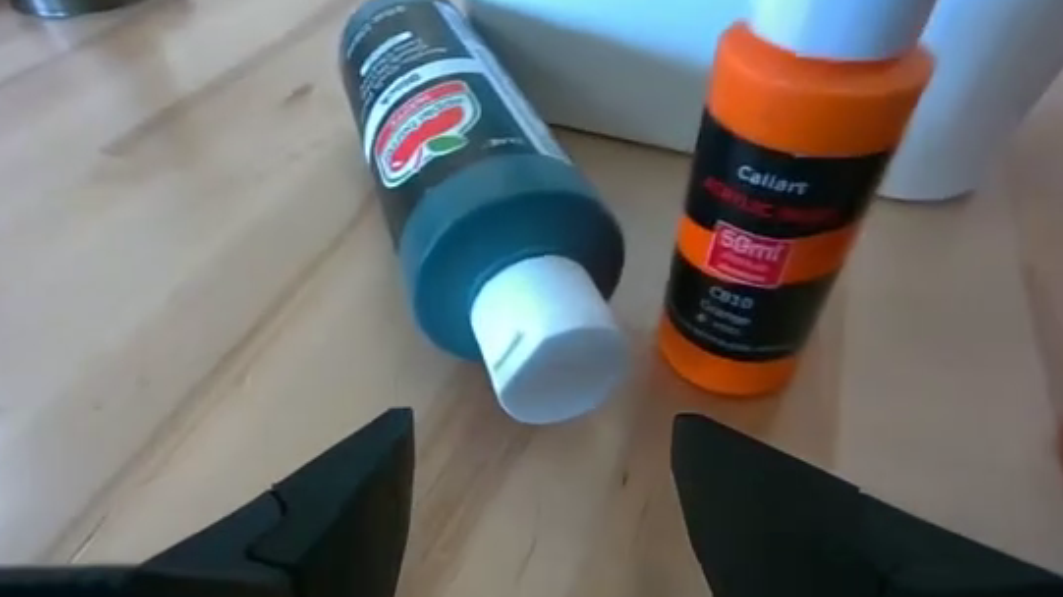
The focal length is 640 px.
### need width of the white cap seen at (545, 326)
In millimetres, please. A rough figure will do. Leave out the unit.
25

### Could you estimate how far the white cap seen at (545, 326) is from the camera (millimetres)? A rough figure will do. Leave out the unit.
112

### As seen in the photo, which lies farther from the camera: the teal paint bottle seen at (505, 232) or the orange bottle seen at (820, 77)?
teal paint bottle

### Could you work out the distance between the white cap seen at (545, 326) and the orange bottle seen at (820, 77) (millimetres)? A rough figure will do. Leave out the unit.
58

